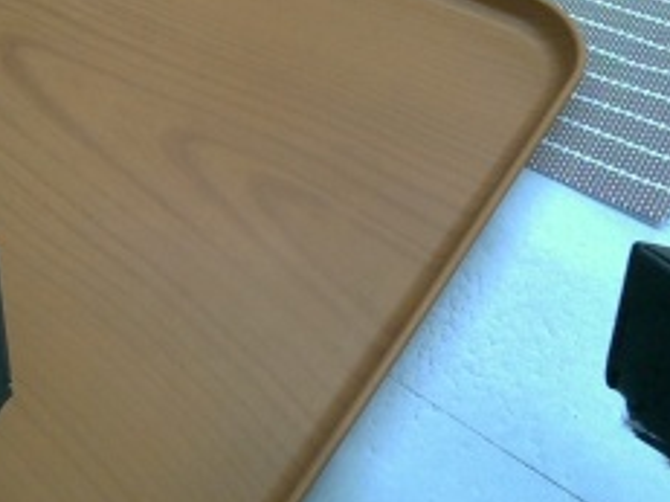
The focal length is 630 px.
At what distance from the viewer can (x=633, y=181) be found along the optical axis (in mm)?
223

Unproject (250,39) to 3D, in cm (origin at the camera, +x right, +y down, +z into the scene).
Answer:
(-3.4, -8.6, 25.1)

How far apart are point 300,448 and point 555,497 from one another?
68 mm

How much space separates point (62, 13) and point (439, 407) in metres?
0.224

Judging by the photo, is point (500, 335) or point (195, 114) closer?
point (500, 335)

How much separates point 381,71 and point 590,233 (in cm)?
9.3

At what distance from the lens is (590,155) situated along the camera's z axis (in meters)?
0.228

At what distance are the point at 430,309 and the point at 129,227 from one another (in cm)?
10.3

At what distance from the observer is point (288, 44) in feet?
0.818

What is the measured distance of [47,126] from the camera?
231 mm

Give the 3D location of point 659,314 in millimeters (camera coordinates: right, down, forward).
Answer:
(43, 8, 91)

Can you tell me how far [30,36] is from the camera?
255 millimetres

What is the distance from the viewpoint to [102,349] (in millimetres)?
189

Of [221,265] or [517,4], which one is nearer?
[221,265]

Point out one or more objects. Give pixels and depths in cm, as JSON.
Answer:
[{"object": "wooden tray", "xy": [114, 172], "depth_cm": 22.1}]

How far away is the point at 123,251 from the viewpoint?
0.205 metres

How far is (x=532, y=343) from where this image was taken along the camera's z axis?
19.6 centimetres
